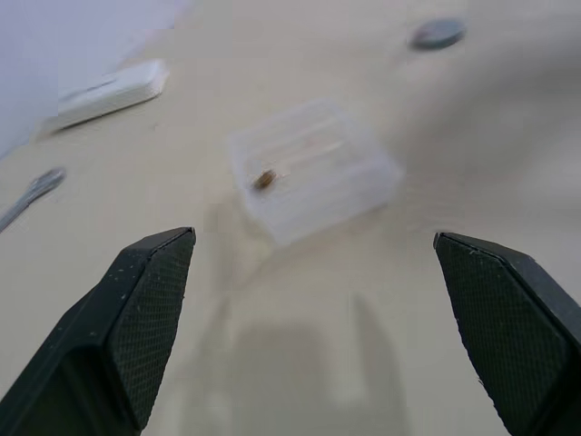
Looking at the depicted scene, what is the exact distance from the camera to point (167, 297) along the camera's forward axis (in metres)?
0.081

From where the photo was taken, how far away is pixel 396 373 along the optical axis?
169mm

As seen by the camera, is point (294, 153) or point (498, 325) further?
point (294, 153)

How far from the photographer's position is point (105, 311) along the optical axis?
6.2 cm

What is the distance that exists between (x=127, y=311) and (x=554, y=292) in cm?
7.7

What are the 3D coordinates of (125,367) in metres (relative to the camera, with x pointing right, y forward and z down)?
(-0.028, 0.062, 0.026)

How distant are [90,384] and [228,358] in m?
0.152

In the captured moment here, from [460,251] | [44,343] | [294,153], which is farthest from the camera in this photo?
[294,153]

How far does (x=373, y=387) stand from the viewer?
170mm

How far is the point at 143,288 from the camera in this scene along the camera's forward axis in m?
0.068

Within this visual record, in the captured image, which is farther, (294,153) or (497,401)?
(294,153)

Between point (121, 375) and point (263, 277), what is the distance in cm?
16.9

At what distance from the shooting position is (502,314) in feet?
0.238

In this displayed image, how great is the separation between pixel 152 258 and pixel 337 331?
0.142m

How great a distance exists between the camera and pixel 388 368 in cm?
17.2

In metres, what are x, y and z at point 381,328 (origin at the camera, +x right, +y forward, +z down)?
(0.048, 0.187, 0.057)

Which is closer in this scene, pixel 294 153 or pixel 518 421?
pixel 518 421

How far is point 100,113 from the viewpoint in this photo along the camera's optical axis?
47.7 cm

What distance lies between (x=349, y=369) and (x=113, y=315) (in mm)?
145

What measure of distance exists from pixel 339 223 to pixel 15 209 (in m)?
0.362

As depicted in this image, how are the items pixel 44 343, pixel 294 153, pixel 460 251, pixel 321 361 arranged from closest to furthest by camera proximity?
1. pixel 44 343
2. pixel 460 251
3. pixel 321 361
4. pixel 294 153

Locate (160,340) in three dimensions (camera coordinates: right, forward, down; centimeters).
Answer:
(-2.8, 7.7, 2.6)

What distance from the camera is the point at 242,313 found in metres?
0.217
